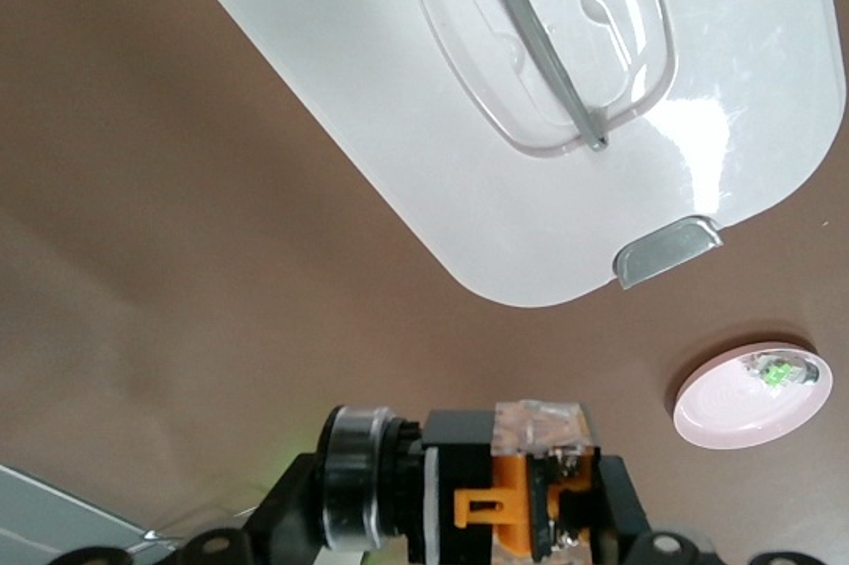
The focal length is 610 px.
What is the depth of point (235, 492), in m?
0.769
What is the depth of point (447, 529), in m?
0.137
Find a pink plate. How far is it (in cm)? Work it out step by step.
Location: (754, 393)
Endpoints: (674, 417), (831, 372)
Size in pixels = √((831 − 674)² + (417 − 372)²) = 163 px
Physical size ≈ 18.3 cm
Distance from the camera = focal length × physical size ÷ size in pixels = 610 × 18.3 ÷ 163 = 68.5 cm
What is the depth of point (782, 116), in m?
0.311
